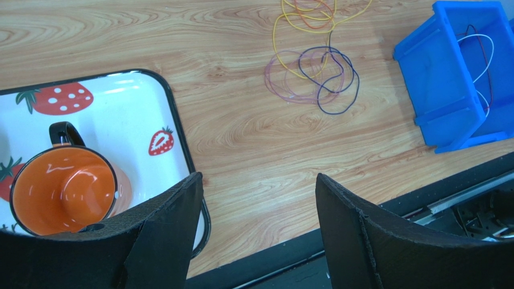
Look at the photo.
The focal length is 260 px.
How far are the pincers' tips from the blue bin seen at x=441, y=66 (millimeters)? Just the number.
438
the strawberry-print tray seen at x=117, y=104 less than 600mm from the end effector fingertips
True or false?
true
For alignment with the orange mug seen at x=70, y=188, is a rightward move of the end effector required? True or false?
false
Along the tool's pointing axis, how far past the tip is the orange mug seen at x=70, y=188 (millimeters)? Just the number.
78
